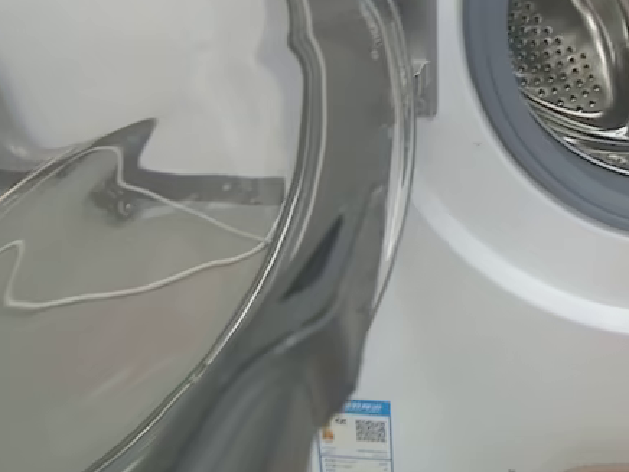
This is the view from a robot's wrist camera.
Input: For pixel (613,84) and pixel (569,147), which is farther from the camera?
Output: pixel (613,84)
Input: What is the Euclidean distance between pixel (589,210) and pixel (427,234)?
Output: about 4.9 inches
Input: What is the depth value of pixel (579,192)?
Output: about 20.2 inches
